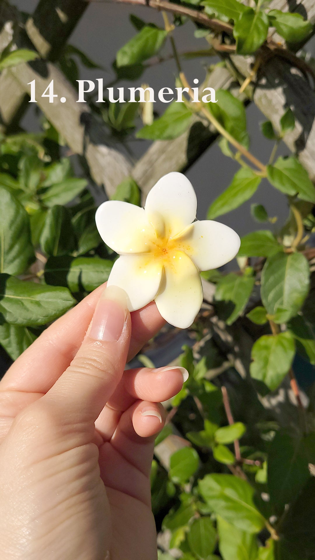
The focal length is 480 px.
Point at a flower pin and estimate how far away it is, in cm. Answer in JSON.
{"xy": [164, 248], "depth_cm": 21.4}
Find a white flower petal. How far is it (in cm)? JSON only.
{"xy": [180, 291], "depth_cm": 20.9}
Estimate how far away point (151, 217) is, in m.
0.207
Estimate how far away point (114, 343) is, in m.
0.209
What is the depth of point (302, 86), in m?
0.251
